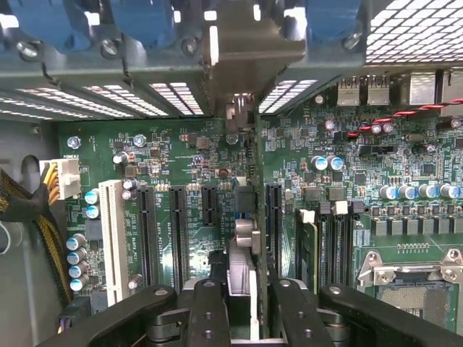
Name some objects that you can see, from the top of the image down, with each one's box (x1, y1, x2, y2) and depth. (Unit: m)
cylindrical capacitor: [113, 152, 129, 164], 0.176 m
cylindrical capacitor: [311, 155, 328, 171], 0.178 m
cylindrical capacitor: [326, 155, 344, 171], 0.178 m
white power connector: [39, 158, 81, 200], 0.168 m
white expansion slot: [98, 180, 129, 307], 0.173 m
cylindrical capacitor: [440, 184, 461, 199], 0.184 m
cylindrical capacitor: [418, 184, 438, 198], 0.182 m
black expansion slot: [266, 184, 283, 277], 0.178 m
cylindrical capacitor: [379, 185, 397, 200], 0.183 m
cylindrical capacitor: [398, 185, 416, 200], 0.182 m
black expansion slot: [201, 185, 218, 226], 0.179 m
black expansion slot: [169, 186, 190, 293], 0.181 m
black expansion slot: [137, 187, 162, 286], 0.184 m
cylindrical capacitor: [84, 189, 99, 205], 0.176 m
cylindrical capacitor: [86, 205, 100, 219], 0.178 m
cylindrical capacitor: [66, 234, 86, 251], 0.180 m
cylindrical capacitor: [67, 248, 87, 265], 0.181 m
cylindrical capacitor: [69, 261, 89, 278], 0.182 m
cylindrical capacitor: [69, 273, 89, 291], 0.182 m
cylindrical capacitor: [128, 274, 143, 290], 0.183 m

